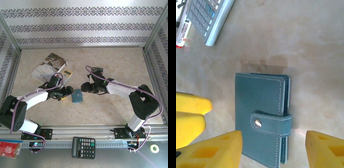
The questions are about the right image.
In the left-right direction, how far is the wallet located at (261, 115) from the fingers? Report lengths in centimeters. Left: 1.4cm.
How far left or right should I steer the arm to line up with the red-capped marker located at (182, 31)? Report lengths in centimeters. Left: 17.0cm.
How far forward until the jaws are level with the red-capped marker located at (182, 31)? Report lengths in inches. 8.1in.
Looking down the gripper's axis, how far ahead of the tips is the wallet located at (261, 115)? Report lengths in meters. 0.054m.
